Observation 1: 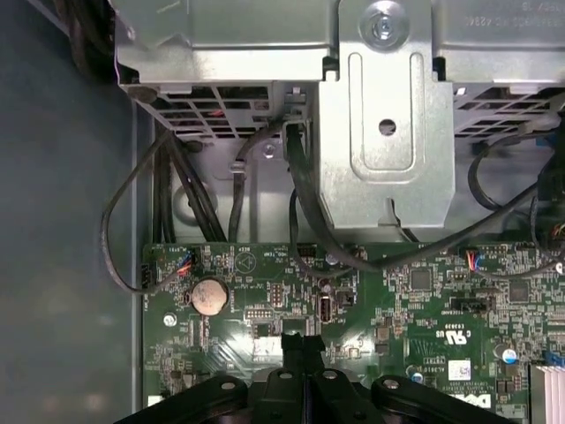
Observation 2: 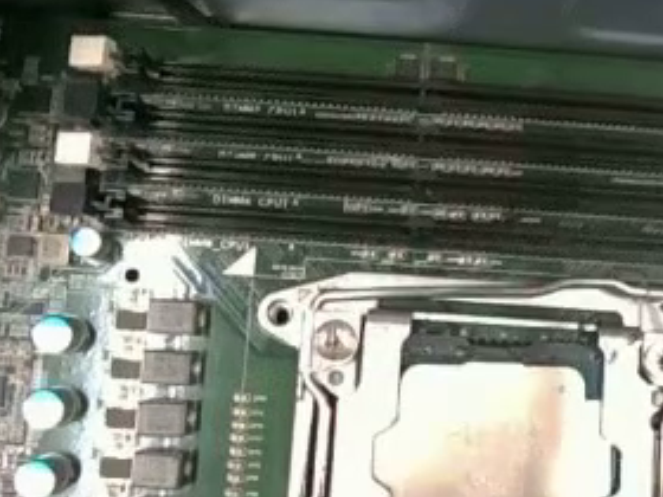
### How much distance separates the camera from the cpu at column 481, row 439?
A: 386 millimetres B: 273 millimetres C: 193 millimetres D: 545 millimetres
C

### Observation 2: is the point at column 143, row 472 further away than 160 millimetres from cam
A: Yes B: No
A

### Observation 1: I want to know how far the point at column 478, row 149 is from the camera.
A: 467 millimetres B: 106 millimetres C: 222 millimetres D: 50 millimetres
C

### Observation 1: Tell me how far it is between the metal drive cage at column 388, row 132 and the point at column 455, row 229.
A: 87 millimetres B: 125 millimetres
B

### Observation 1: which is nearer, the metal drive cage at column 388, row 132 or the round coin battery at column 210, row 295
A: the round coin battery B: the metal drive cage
B

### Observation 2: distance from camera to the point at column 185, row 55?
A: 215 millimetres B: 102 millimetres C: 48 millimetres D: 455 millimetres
A

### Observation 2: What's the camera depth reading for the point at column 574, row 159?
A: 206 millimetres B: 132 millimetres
A

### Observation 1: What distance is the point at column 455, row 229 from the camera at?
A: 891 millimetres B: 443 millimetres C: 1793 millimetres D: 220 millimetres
D

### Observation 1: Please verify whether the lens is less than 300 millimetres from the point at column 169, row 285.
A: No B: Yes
B

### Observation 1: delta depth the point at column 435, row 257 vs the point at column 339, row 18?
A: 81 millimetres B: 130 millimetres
A

